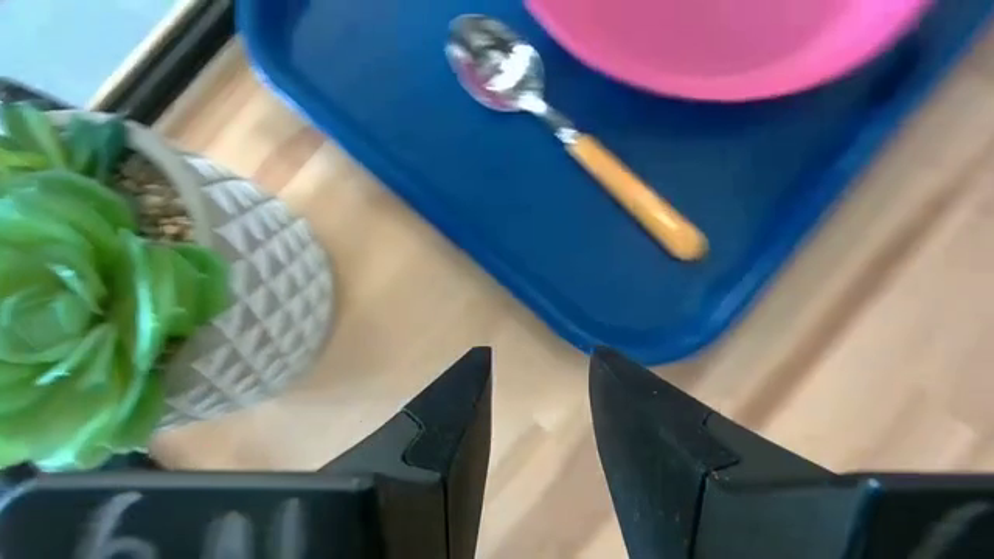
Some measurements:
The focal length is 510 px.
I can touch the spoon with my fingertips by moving 0.014 m left, 0.078 m up and 0.223 m forward.
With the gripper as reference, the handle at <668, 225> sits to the right.
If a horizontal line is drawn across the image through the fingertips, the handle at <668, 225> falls above it.
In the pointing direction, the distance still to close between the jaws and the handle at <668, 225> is 0.187 m.
